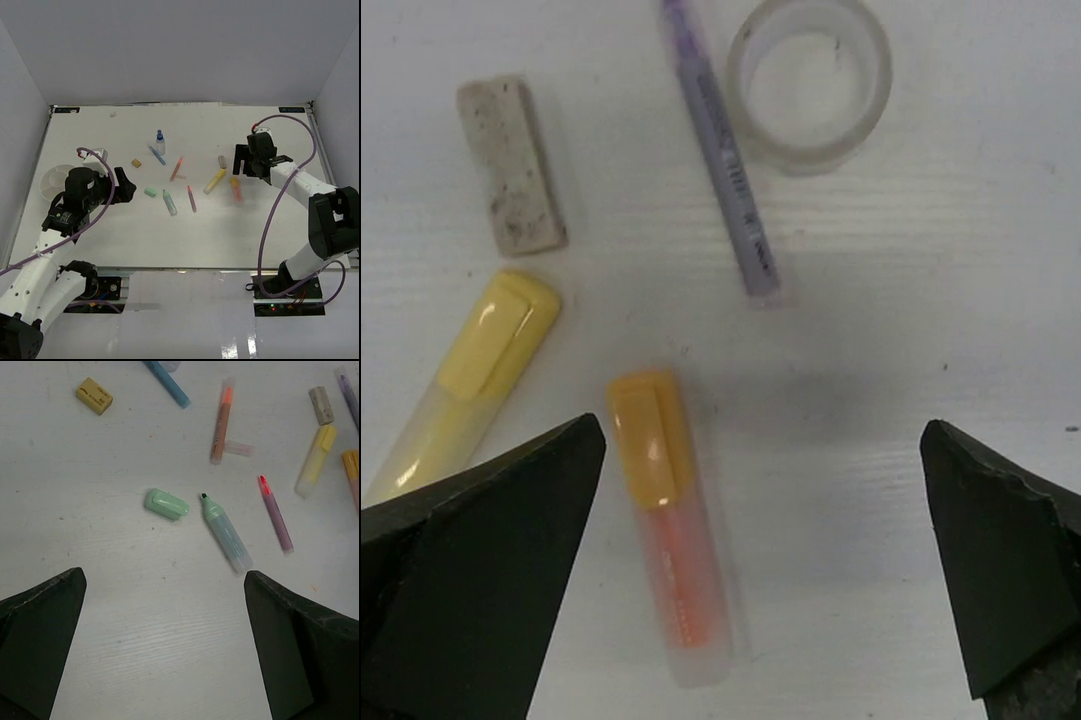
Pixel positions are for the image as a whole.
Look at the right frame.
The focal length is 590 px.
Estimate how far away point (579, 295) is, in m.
0.203
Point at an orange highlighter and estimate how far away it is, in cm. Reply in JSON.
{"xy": [674, 518], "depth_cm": 20.3}
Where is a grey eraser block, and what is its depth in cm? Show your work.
Position in the image: (509, 162)
Opposite edges: (487, 79), (533, 252)
Size in the image = √((533 − 487)² + (252 − 79)²) = 179 px
Real size ≈ 5.4 cm
Depth = focal length × real size ÷ size in the image = 590 × 5.4 ÷ 179 = 17.8 cm
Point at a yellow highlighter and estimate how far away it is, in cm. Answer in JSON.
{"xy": [468, 375], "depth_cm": 19.2}
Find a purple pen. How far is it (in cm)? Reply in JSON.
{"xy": [723, 150], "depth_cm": 18.6}
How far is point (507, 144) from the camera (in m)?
0.185
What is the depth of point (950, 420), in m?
0.209
